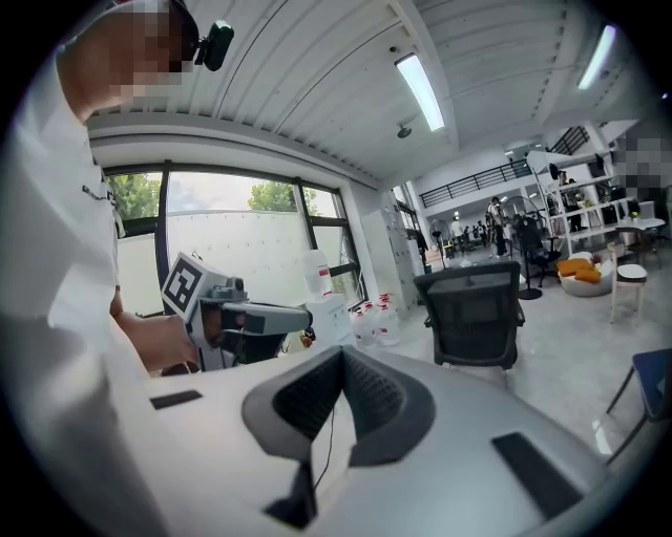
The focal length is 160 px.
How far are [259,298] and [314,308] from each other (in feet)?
2.118

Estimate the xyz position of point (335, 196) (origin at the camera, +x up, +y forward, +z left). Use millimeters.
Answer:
(1321, 2836, 117)

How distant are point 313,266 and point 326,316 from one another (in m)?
0.478

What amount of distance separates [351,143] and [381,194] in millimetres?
1799

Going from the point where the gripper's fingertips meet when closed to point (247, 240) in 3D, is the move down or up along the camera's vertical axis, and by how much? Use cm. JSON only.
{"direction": "up", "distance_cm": 34.0}

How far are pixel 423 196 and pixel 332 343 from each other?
6.760 metres

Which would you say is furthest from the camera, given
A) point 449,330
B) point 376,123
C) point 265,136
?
point 376,123

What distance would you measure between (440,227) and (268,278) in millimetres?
4092

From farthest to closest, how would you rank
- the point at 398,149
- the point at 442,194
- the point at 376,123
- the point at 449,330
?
the point at 442,194 → the point at 398,149 → the point at 376,123 → the point at 449,330

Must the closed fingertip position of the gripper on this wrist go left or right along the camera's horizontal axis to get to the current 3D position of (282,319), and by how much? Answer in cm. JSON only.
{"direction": "left", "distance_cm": 6.3}

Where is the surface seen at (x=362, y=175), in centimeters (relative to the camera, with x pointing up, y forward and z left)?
(185.7, 295.2, -42.9)

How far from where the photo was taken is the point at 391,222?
253.0 centimetres

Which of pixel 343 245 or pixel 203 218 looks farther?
pixel 343 245

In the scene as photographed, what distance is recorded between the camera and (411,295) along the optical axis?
103.66 inches

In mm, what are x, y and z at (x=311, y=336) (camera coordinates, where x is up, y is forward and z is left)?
(-754, 1609, 328)

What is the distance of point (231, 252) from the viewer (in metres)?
1.447

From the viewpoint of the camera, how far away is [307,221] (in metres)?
2.161

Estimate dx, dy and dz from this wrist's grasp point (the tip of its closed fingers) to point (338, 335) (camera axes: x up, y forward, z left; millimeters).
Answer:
(-626, 1382, 23)

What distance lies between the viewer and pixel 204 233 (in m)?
1.263

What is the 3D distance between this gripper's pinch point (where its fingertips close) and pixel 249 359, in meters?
0.163

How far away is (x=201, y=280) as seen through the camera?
0.502 feet

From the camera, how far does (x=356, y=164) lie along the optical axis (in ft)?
8.695

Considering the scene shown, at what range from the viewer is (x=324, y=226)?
2481 millimetres

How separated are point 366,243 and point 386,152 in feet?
5.682

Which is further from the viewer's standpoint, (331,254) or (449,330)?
(331,254)

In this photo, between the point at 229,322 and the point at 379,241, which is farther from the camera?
the point at 379,241

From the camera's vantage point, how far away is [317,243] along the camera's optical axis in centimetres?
239.2
